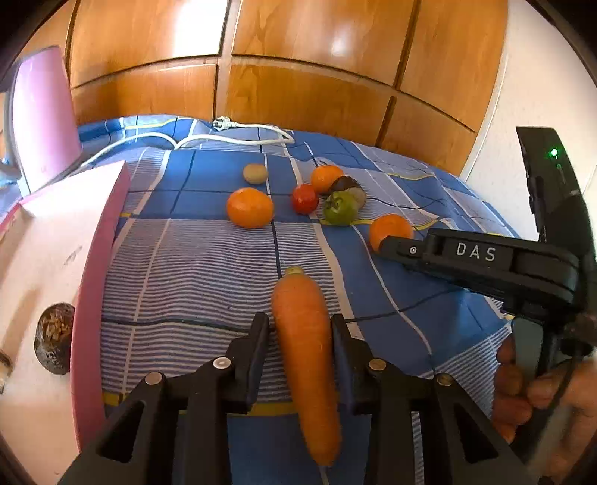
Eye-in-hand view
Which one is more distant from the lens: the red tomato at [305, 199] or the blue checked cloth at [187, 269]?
The red tomato
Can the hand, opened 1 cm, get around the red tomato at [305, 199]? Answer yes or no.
No
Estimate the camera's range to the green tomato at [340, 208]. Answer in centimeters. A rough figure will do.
20 cm
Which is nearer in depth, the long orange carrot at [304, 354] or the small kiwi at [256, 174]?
The long orange carrot
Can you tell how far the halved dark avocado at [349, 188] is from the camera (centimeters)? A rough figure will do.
22 cm
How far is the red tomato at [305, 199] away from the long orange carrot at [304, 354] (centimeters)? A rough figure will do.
15 cm
